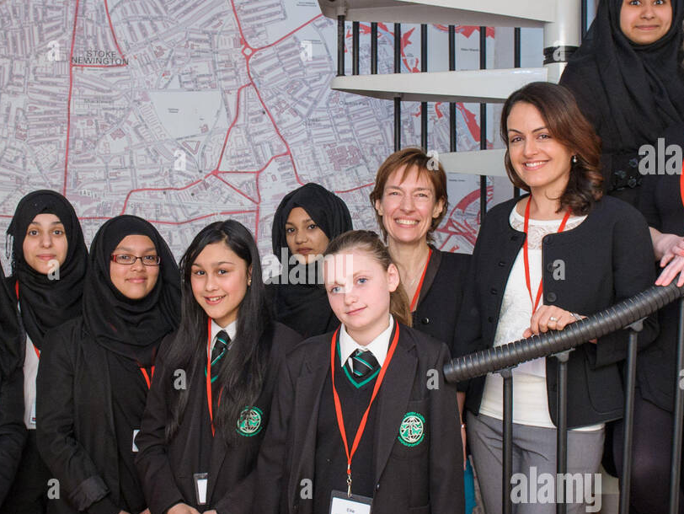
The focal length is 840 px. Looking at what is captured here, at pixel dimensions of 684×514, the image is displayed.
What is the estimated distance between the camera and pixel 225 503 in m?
2.10

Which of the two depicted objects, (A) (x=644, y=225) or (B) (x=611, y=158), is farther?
(B) (x=611, y=158)

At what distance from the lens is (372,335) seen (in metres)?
2.05

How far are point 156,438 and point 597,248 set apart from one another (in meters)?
1.26

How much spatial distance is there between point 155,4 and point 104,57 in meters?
0.32

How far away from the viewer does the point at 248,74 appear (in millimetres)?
3691

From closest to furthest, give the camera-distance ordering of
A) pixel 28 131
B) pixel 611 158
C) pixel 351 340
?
pixel 351 340 < pixel 611 158 < pixel 28 131

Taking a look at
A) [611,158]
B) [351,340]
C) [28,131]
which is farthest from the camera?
[28,131]

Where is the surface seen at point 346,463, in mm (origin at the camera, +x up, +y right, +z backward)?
(-489, 11, -1965)

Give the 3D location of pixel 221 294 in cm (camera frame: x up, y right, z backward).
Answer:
(-10, -33, -226)

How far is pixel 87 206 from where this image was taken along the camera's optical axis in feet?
11.5

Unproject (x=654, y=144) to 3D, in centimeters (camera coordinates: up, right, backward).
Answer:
(31, 86, -239)

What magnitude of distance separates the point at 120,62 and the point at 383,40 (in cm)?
116

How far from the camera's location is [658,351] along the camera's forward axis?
7.04 feet

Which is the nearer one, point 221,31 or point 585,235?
point 585,235

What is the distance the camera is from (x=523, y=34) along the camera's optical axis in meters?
4.03

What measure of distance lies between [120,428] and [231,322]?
1.53ft

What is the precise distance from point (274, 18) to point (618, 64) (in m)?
1.74

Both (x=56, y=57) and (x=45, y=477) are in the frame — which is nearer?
(x=45, y=477)

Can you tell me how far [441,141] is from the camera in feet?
12.8

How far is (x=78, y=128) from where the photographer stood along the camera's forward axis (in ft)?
11.5

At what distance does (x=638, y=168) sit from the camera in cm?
239

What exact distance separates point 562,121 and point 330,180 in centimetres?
174
